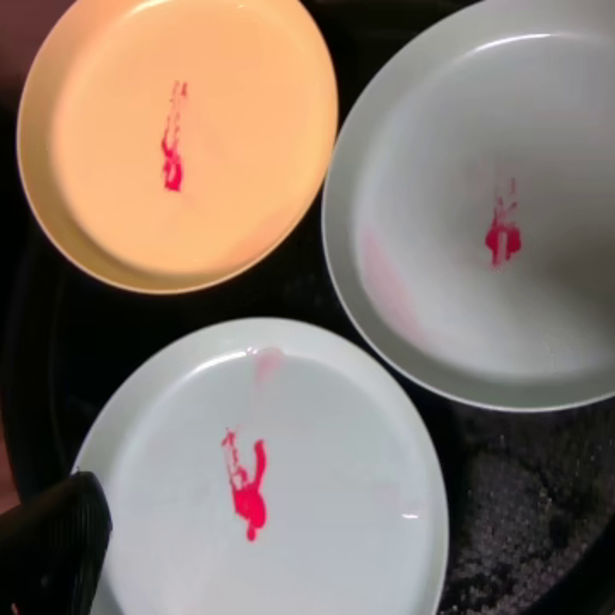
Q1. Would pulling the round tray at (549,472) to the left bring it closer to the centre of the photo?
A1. yes

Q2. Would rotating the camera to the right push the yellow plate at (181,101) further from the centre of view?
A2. yes

